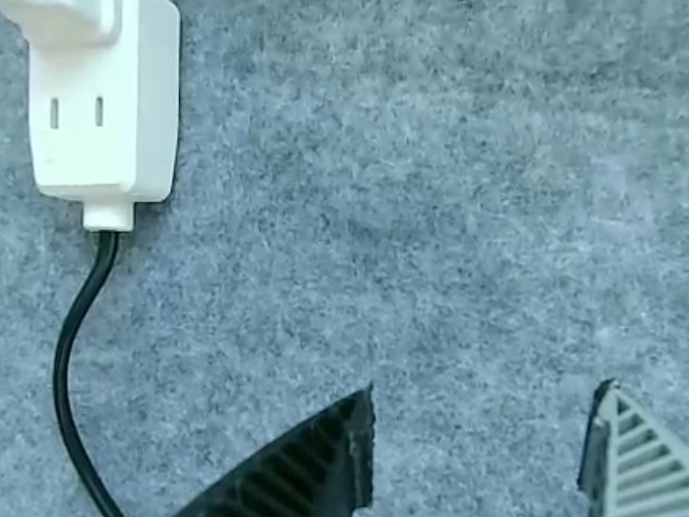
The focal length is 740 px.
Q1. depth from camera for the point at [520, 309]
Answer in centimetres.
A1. From the lens, the point at [520, 309] is about 15.8 centimetres away.

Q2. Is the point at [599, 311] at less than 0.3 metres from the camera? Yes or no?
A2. yes

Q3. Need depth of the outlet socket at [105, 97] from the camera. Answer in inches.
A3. The estimated depth of the outlet socket at [105, 97] from the camera is 6.9 inches.

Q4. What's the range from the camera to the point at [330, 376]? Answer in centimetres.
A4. From the viewpoint of this photo, the point at [330, 376] is 17.3 centimetres away.

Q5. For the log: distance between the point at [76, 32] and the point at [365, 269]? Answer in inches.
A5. Between the point at [76, 32] and the point at [365, 269], the distance is 3.2 inches.

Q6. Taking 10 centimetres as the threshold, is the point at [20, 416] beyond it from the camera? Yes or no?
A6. yes

